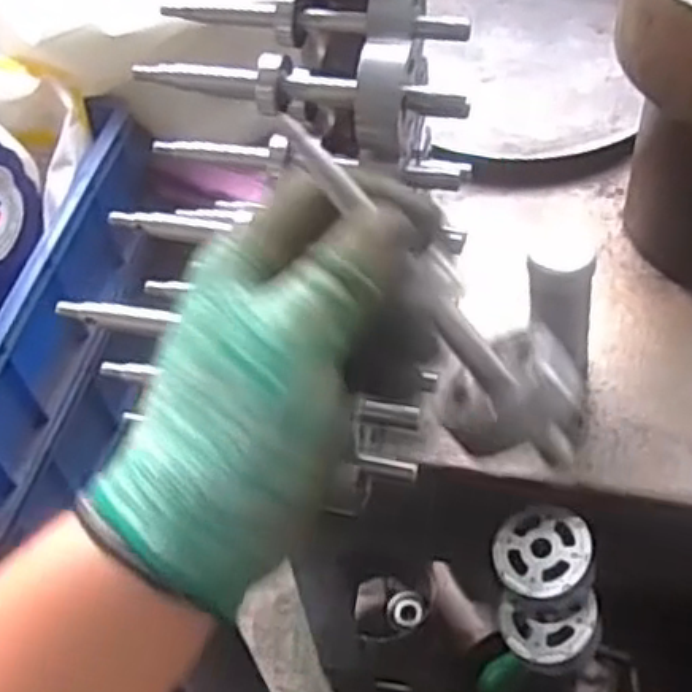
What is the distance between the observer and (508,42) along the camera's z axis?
28.38 inches

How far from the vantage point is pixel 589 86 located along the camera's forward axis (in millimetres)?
690

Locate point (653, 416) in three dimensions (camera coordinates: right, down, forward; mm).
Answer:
(173, 38, 561)

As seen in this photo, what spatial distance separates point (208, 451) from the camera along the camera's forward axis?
0.30 meters

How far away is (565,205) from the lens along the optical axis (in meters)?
0.65

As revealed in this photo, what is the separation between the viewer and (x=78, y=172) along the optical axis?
3.059ft

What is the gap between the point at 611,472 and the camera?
0.55 metres

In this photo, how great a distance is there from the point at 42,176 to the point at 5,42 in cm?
13.8

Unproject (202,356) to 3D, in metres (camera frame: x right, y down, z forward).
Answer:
(-0.043, 0.002, 0.309)

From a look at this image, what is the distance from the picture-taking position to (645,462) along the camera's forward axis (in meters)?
0.55

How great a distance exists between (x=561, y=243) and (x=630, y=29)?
0.601 ft

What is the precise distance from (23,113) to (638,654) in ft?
2.43

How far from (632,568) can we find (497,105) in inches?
17.05

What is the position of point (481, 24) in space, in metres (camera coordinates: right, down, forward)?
(0.104, -0.246, 0.732)

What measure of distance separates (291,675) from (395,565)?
0.13 metres

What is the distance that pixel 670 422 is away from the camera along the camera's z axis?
55.8 centimetres

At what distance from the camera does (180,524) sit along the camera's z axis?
0.994ft
